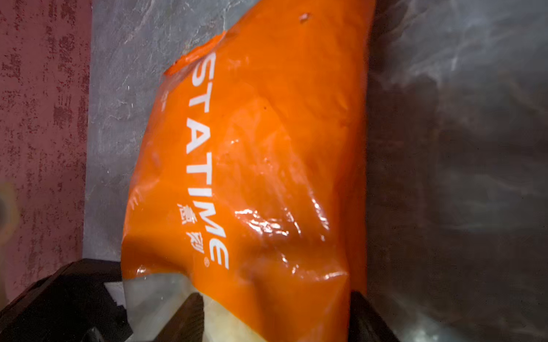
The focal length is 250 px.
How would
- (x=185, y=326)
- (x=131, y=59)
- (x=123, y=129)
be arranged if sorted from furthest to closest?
1. (x=123, y=129)
2. (x=131, y=59)
3. (x=185, y=326)

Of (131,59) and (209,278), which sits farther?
(131,59)

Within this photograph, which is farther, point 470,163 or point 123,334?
point 123,334

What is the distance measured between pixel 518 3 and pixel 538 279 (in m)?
0.09

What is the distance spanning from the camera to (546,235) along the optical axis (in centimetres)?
7.9

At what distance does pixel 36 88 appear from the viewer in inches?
19.05

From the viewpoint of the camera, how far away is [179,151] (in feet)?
0.40

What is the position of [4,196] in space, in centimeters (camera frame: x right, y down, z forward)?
(-15.1, 1.3, 13.6)

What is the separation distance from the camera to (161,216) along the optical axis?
14.1 cm

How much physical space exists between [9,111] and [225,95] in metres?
0.60

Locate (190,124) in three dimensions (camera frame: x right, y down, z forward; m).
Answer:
(-0.040, -0.021, 0.117)

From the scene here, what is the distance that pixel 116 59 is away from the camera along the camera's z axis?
0.38 metres

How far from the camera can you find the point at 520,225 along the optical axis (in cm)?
8.3

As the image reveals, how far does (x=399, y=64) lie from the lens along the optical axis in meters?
0.11

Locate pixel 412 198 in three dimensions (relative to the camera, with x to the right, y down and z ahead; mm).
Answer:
(58, 11, 105)

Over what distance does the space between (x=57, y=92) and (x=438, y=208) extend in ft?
2.23

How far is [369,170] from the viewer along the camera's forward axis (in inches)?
4.58

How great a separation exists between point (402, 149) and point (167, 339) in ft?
0.35

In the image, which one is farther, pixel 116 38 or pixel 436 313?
pixel 116 38

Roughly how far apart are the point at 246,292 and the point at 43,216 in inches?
24.85

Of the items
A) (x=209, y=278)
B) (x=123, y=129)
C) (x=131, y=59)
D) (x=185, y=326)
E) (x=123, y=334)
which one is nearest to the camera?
(x=185, y=326)

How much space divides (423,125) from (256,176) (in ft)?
0.23

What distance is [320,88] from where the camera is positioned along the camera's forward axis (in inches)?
3.37
